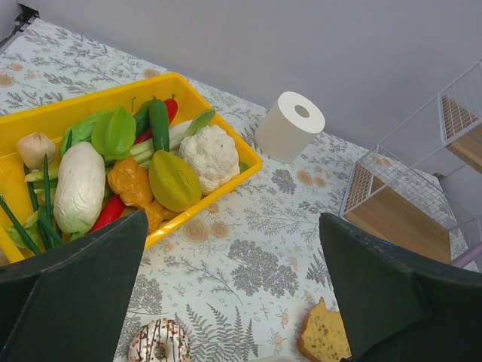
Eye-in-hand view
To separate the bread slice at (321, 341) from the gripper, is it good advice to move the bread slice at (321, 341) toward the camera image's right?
yes

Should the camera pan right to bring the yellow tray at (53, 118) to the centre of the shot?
no

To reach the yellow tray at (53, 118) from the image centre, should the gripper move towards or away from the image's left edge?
towards

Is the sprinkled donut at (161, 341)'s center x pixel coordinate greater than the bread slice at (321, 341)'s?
no

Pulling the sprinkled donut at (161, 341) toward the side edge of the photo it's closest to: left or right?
left

